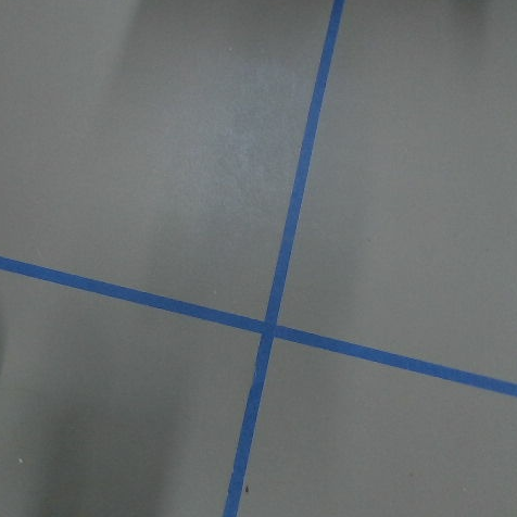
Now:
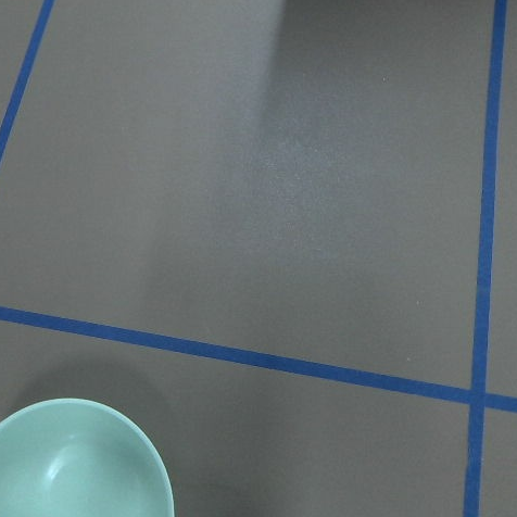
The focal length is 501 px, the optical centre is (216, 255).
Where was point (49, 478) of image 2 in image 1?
out of view
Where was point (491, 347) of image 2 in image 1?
[286, 286]
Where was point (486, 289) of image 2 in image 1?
[289, 237]
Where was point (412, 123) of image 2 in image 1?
[248, 91]
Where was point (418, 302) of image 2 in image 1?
[230, 244]
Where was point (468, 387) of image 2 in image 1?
[262, 319]
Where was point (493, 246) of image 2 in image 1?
[301, 201]
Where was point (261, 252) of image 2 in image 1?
[97, 190]
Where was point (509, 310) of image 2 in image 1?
[307, 256]
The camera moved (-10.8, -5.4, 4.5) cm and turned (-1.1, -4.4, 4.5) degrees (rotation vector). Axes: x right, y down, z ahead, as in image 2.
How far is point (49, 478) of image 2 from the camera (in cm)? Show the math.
In image 1: out of view, so can't triangulate
Depth by eye ≈ 34.9 cm
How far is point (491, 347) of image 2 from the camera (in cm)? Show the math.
In image 1: (286, 286)
Lens distortion: small
With the camera's turn undone = (286, 286) rotated by (1.1, 4.4, -4.5) degrees = (327, 270)
Disparity in x = 327 - 491 = -164 px
Pixels from centre = 327 - 216 = 111 px
Depth = (focal length · move right - pixels from centre · move ahead) / disparity = (501 · (-10.8) - 111 · 4.5) / (-164) = (-5410.8 - 499.5) / (-164) = -5910.3 / (-164) = 36.0 cm
